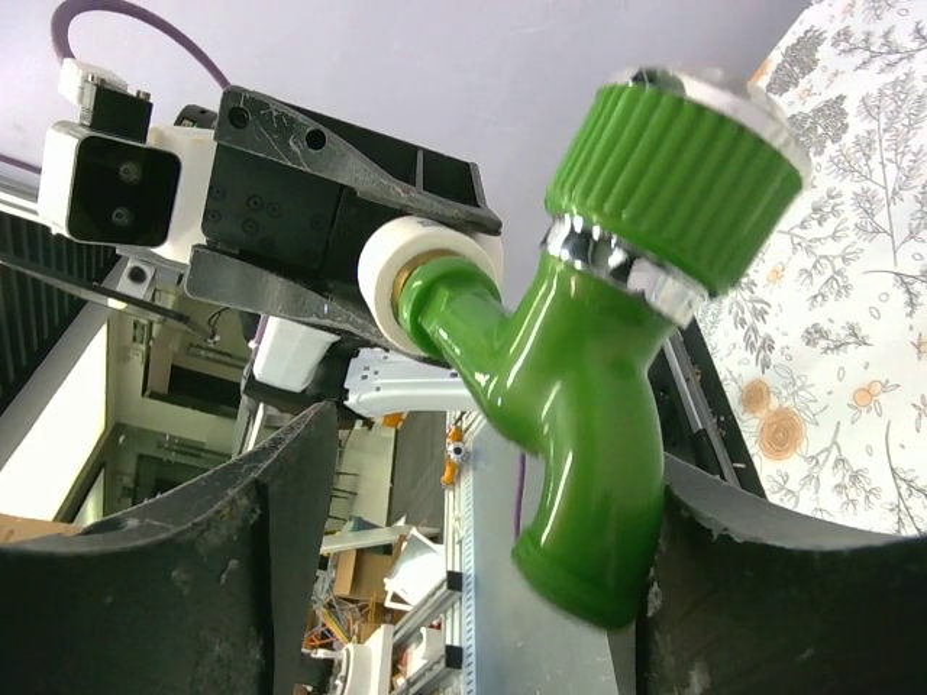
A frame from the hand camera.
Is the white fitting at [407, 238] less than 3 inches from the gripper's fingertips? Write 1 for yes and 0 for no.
1
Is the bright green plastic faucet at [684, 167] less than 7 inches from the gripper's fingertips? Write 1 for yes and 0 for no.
1
